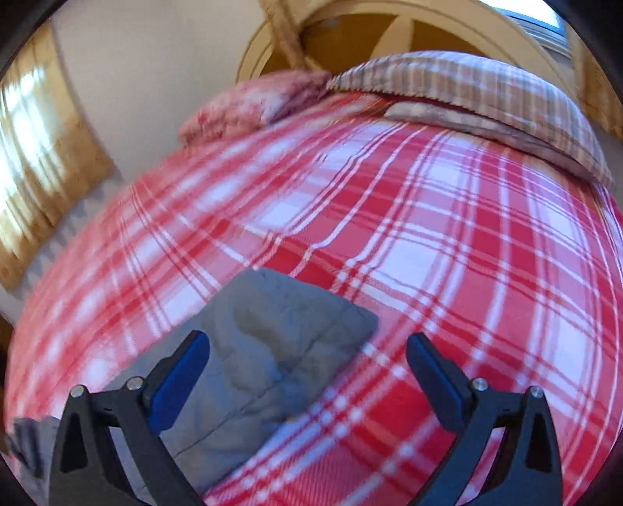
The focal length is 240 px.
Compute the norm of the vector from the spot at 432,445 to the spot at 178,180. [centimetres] Roughly 73.2 centimetres in a straight line.
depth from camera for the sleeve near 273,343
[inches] Looks like 6.9 inches.
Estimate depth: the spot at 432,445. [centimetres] Somewhere near 10.2 centimetres.
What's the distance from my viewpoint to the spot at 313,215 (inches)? 11.2 inches, roughly.
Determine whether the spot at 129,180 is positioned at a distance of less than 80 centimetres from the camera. No.
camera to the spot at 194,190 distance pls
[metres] Approximately 0.471 metres.
